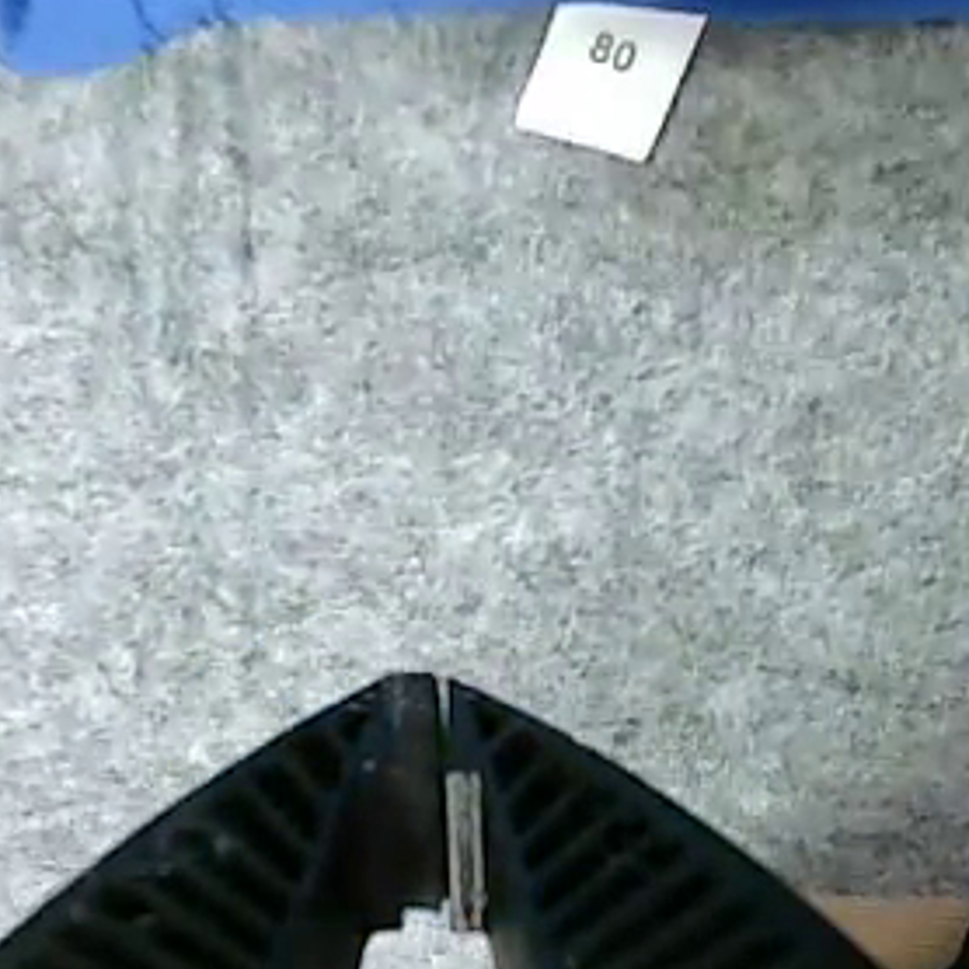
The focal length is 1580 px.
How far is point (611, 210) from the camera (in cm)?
16.2
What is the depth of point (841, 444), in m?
0.179
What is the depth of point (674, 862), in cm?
10.7
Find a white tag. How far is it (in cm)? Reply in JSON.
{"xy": [611, 81], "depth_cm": 15.5}
